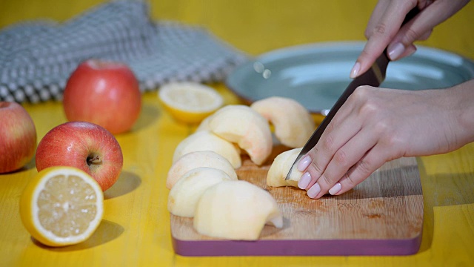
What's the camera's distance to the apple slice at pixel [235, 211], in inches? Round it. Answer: Roughly 30 inches
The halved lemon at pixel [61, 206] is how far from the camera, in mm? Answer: Roughly 782 millimetres
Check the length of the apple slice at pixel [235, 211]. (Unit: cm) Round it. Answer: Roughly 6 centimetres
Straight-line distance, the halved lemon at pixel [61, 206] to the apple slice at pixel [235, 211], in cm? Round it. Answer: Roughly 13 centimetres
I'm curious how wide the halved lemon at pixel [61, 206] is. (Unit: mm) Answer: Roughly 61 millimetres
